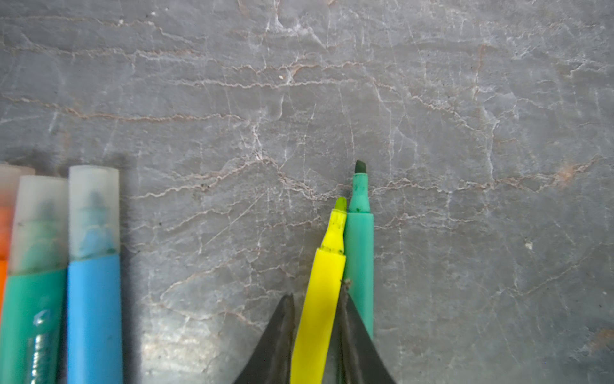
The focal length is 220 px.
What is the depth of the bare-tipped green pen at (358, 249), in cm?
10.6
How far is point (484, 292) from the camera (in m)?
0.128
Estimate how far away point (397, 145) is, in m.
0.130
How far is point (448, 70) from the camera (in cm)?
14.3
